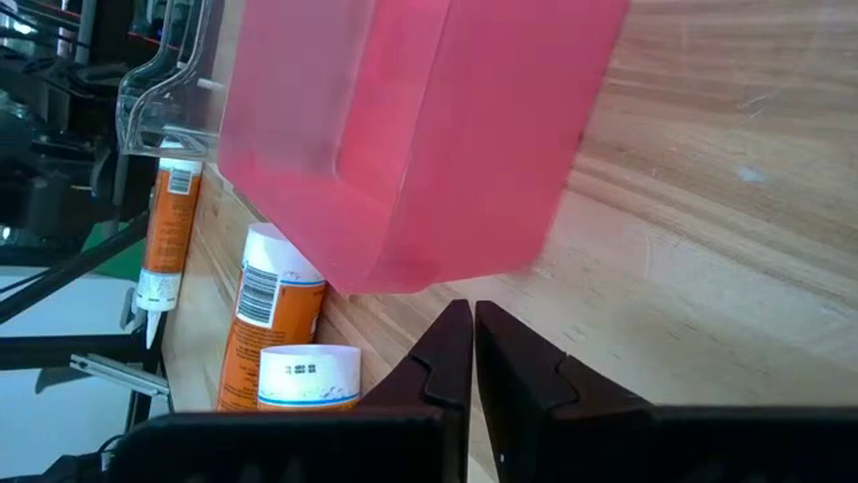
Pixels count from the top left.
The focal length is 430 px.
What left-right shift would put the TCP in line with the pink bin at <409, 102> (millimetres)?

I'd say 24 mm to the left.

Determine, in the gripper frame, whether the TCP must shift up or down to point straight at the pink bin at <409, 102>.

It's up.

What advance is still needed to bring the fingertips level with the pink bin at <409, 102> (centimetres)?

13.5 cm ahead.

